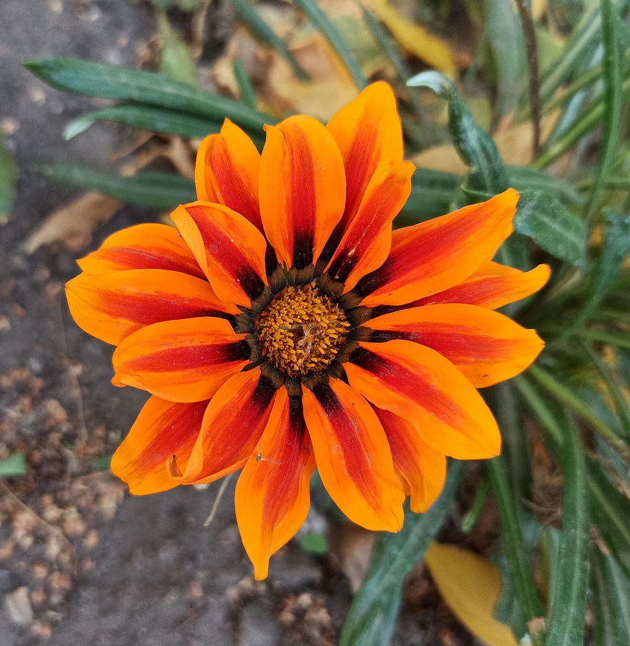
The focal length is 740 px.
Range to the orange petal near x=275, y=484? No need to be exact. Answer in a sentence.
Along the camera's viewing axis, the orange petal near x=275, y=484 is 116 mm out.

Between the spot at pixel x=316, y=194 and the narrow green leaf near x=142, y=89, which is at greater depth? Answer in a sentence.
Between the spot at pixel x=316, y=194 and the narrow green leaf near x=142, y=89, the greater distance from the camera belongs to the narrow green leaf near x=142, y=89.

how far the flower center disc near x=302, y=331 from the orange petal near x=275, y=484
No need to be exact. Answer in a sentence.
Taking depth into account, the flower center disc near x=302, y=331 and the orange petal near x=275, y=484 are 29 mm apart.

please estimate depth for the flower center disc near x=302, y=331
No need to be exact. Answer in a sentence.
The distance from the camera to the flower center disc near x=302, y=331 is 131 mm.

